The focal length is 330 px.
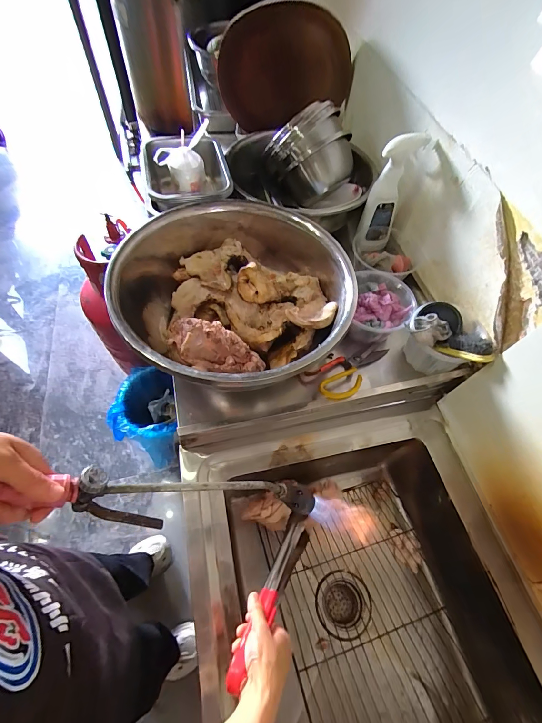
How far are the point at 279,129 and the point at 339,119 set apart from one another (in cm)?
32.9

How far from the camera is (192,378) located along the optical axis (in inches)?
18.93

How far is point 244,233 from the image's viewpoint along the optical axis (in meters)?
0.841

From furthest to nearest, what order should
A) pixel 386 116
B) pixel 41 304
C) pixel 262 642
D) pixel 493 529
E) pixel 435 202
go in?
pixel 41 304 > pixel 386 116 > pixel 435 202 > pixel 493 529 > pixel 262 642

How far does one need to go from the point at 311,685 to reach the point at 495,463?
1.686 ft

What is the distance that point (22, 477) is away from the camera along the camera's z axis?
0.274m

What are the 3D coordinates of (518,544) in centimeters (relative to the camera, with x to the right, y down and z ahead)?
(41.5, 30.6, 55.4)

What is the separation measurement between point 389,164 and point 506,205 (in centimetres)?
29.4

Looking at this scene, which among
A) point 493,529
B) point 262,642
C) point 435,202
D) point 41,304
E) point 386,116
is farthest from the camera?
point 41,304

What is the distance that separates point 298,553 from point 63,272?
7.441ft

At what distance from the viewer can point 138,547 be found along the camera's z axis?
45.49 inches

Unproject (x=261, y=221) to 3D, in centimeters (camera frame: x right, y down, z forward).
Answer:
(-2.4, -34.0, 80.1)

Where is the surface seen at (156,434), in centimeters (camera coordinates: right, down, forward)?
(-37.2, 23.7, 107.3)

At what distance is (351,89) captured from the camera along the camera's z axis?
1133mm

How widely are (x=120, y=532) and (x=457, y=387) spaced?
1254 millimetres

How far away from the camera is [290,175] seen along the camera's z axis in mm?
917

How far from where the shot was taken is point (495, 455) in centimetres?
59.1

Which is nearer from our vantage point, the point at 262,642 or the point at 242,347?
the point at 262,642

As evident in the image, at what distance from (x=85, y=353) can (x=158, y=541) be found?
1.039 meters

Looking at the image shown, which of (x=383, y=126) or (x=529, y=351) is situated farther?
(x=383, y=126)

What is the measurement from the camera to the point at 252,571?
27.51 inches

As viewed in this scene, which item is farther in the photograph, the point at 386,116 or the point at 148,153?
the point at 386,116

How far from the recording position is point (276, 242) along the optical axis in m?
0.861
